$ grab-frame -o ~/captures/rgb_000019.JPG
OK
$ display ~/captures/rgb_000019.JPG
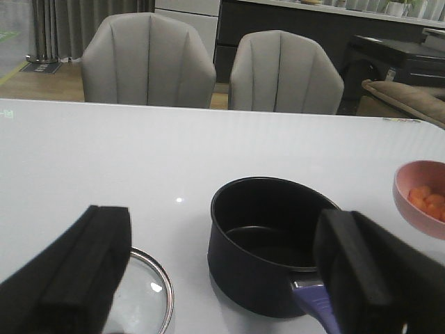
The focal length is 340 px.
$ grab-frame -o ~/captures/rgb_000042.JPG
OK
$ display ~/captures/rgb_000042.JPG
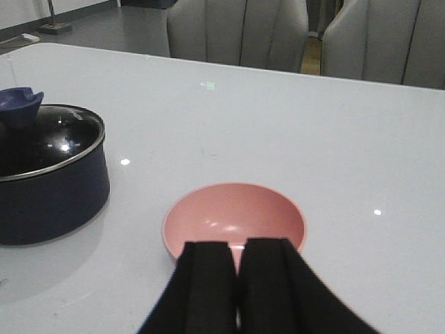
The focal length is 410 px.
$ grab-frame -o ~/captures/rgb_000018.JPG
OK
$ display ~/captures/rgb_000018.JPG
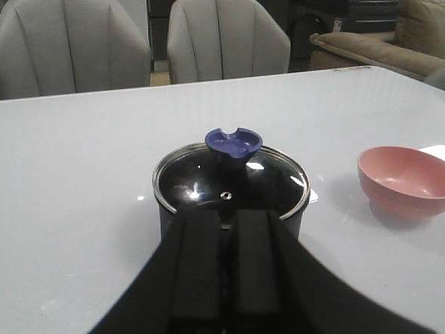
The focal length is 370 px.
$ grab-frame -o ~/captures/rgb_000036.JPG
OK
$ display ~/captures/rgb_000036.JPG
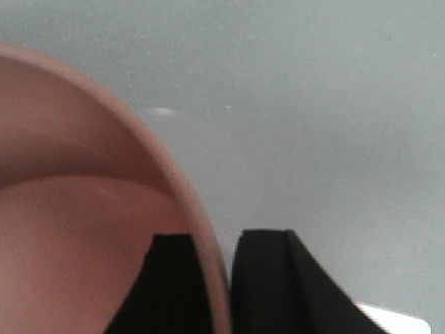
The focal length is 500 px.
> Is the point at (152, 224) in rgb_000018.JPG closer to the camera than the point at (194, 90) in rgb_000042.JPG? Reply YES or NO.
YES
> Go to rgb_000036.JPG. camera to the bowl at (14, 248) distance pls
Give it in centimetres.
15.8 centimeters
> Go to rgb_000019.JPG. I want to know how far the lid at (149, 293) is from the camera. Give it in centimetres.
39.0 centimeters
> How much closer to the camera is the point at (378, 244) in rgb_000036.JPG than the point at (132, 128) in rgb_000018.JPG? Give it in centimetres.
53.1 centimeters
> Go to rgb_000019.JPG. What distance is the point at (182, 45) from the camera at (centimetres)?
131.9 centimeters
